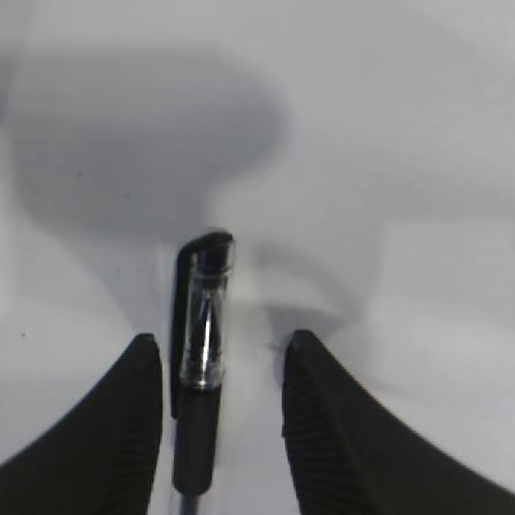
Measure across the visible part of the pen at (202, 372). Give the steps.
Actual size ≈ 1.2 cm
Edges: (170, 370), (222, 374)
Size in pixels = √((222 − 170)² + (374 − 370)²) = 52 px
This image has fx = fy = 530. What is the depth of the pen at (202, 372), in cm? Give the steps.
Distance from the camera = focal length × actual size / size in pixels = 530 × 1.2 / 52 = 12.2 cm
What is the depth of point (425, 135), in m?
0.100
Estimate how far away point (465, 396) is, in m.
0.114
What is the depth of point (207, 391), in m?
0.123
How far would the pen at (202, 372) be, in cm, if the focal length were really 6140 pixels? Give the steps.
Distance from the camera = focal length × actual size / size in pixels = 6140 × 1.2 / 52 = 141.7 cm
